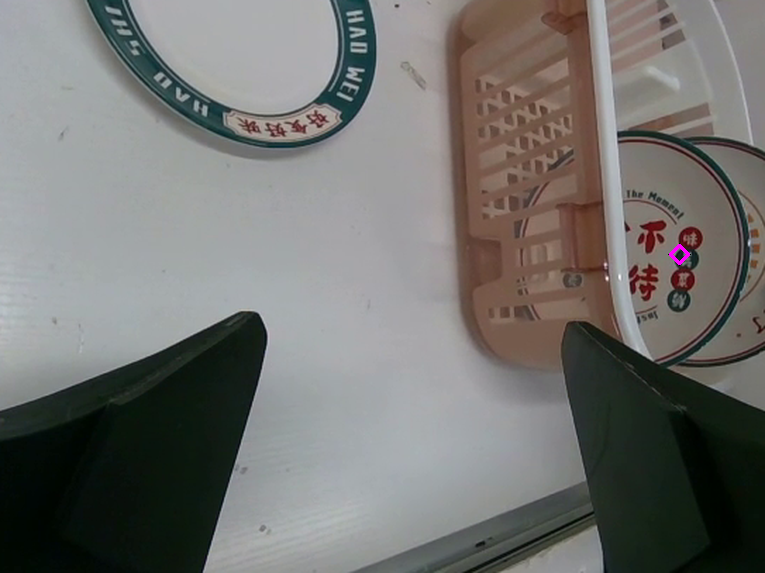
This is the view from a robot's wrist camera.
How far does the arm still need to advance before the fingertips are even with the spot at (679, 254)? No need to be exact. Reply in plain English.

Around 202 mm to go.

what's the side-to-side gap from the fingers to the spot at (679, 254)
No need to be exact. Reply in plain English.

It comes to 199 mm to the right.

